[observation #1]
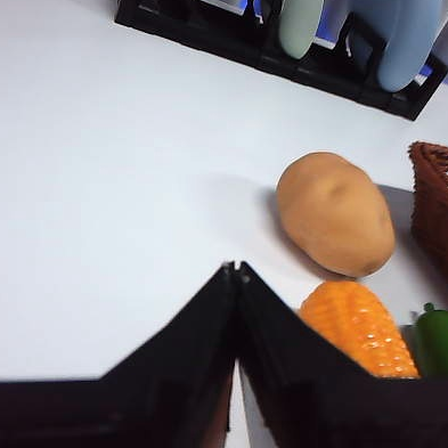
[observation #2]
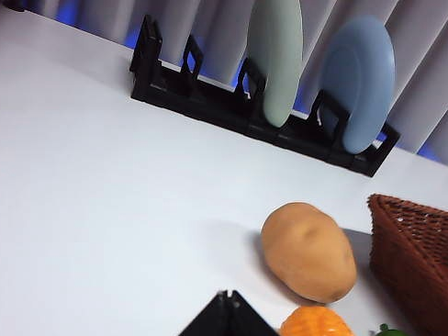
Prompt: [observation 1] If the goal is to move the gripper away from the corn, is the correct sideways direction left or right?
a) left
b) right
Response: a)

